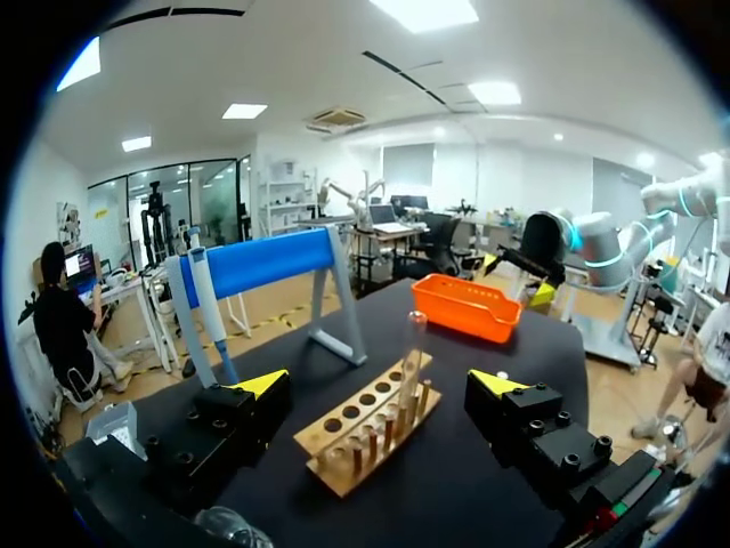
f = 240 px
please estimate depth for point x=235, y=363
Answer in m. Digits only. 0.44
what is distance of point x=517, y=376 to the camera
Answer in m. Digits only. 0.42
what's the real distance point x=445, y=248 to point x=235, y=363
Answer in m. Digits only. 1.88
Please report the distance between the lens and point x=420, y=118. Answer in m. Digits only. 3.41
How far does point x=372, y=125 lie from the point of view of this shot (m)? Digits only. 3.97
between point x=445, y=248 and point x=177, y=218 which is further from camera point x=177, y=218
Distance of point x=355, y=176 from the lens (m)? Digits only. 5.62
